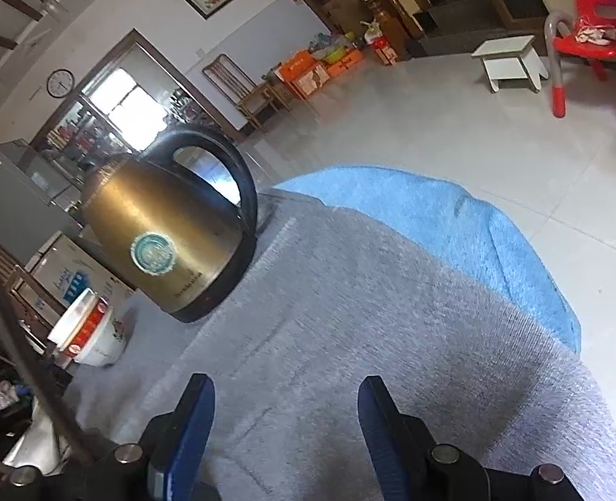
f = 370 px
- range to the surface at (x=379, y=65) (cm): 308.5
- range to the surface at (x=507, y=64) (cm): 133.2
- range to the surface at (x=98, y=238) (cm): 39.6
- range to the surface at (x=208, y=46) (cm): 387.4
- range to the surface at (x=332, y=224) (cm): 35.9
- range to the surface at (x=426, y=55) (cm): 249.2
